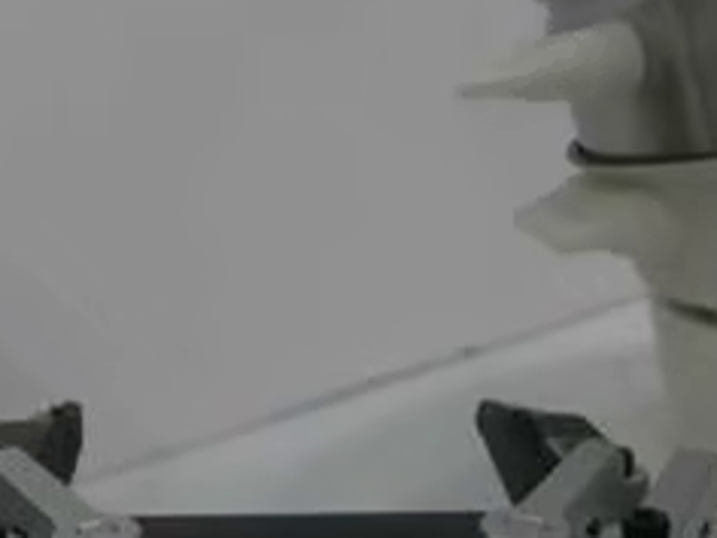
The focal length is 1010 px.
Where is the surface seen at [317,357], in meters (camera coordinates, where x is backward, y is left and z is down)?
(-0.721, 0.032, 0.061)

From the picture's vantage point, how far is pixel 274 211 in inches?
27.54

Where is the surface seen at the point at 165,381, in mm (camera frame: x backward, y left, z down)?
(-714, 140, 80)

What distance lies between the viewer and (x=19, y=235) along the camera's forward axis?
26.96 inches

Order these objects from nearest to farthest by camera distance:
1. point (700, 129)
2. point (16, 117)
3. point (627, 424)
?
point (700, 129) < point (627, 424) < point (16, 117)

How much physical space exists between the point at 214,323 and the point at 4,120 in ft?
0.67

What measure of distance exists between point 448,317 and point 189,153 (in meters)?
0.21

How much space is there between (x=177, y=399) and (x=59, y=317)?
103mm

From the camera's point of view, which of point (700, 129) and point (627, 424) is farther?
point (627, 424)

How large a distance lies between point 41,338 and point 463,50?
14.11 inches

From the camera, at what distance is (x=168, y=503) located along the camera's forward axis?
63.7 cm

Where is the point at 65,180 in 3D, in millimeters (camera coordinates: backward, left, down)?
(-681, 206, -61)

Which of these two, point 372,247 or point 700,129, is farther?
point 372,247

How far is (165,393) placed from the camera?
2.348 ft

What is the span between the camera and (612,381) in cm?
61.2

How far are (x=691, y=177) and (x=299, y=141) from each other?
15.64 inches

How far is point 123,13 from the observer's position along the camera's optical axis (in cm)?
66.5

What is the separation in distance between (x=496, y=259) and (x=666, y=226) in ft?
1.23

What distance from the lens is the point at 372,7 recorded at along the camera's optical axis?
0.68 m

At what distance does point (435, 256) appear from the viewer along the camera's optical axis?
717mm

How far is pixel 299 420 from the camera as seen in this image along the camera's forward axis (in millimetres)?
705

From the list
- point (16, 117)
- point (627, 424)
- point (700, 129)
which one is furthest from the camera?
point (16, 117)
